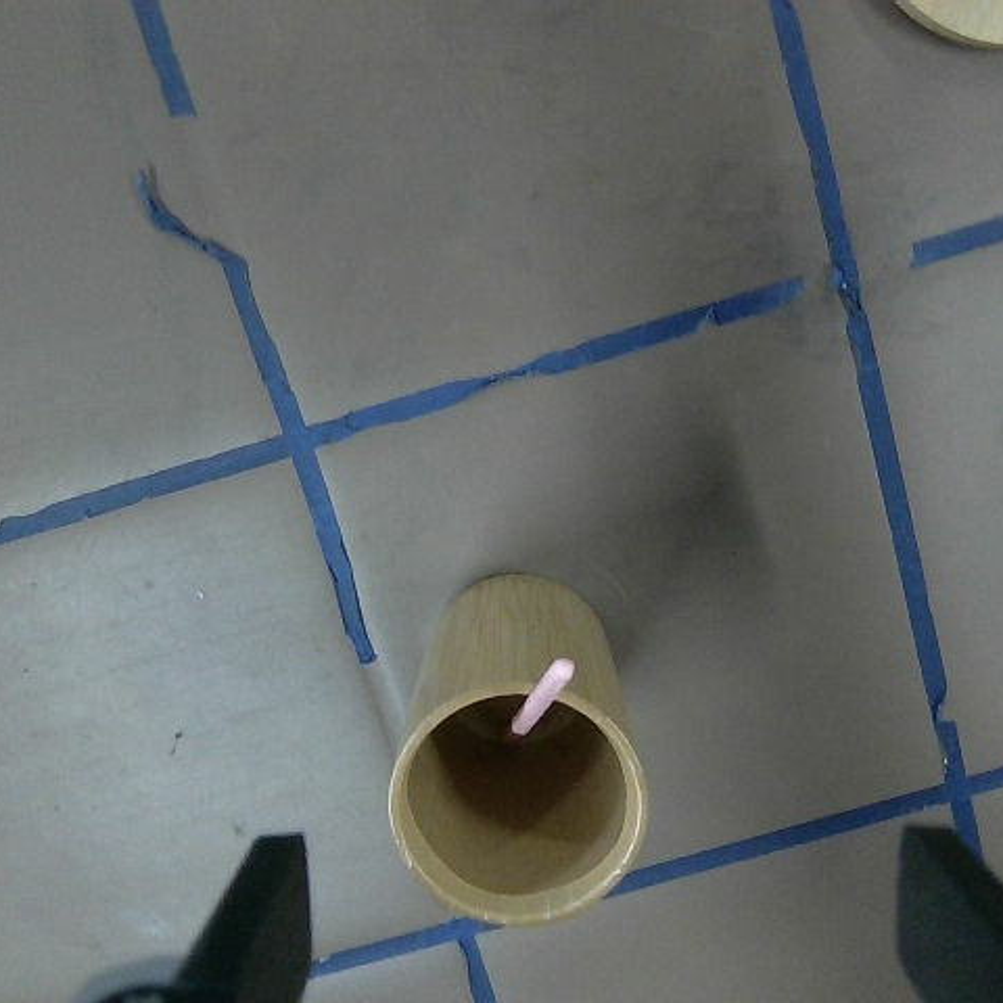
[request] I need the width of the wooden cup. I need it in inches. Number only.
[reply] 2.9
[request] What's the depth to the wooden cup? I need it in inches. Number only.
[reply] 13.9
